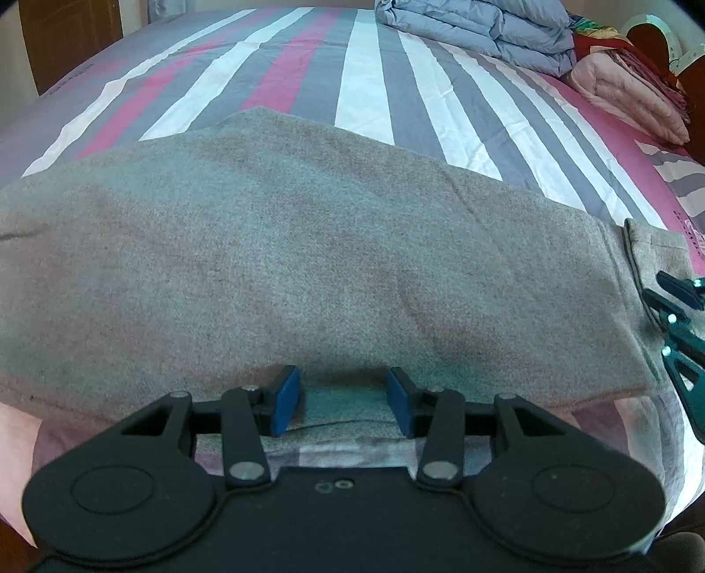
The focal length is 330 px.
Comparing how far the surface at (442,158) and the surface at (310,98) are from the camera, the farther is the surface at (310,98).
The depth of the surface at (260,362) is 0.136 m.
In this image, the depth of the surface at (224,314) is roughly 0.145 m.
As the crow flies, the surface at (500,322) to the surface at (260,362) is 0.124 m.
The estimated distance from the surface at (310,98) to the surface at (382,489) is 0.343 m.
